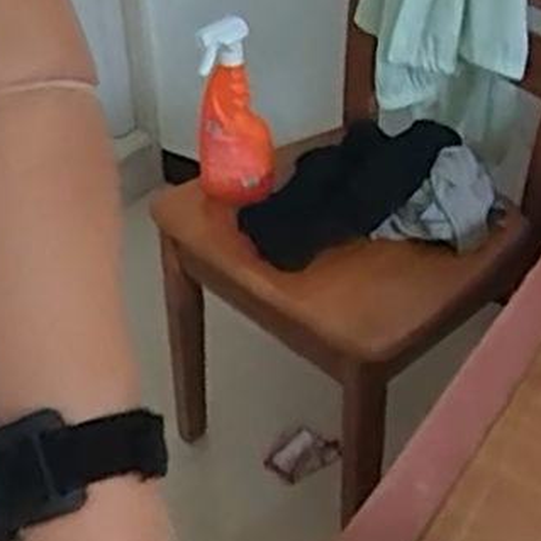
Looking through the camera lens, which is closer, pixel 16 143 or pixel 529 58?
pixel 16 143

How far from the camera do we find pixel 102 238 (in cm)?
38.6

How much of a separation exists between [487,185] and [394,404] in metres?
0.318

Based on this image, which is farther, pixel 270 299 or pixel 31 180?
pixel 270 299

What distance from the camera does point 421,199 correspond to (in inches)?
51.05

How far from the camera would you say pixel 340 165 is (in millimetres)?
1379

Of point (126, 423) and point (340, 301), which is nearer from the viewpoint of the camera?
point (126, 423)

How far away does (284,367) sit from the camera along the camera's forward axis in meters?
1.642

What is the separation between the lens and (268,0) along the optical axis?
1.698 meters

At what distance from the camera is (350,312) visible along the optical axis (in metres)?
1.219

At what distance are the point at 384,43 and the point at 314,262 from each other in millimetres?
318

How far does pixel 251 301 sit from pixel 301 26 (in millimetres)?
624

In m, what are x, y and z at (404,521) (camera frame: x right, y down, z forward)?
(0.109, 0.202, 0.839)

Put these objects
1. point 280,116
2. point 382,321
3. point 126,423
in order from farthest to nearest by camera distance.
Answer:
point 280,116 → point 382,321 → point 126,423

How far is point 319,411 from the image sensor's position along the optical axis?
1.599 metres

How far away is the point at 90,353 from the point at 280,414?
4.170 feet

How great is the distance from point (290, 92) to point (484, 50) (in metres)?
0.501

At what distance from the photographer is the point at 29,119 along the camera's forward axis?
37.9cm

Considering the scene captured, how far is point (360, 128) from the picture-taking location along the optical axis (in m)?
1.378

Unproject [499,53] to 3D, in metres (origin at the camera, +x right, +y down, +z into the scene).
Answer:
(0.291, -0.276, 1.269)

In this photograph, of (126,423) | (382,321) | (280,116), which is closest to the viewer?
(126,423)

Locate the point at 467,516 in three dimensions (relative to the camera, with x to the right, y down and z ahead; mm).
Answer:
(160, 199, 839)

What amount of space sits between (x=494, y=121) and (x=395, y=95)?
0.178 meters
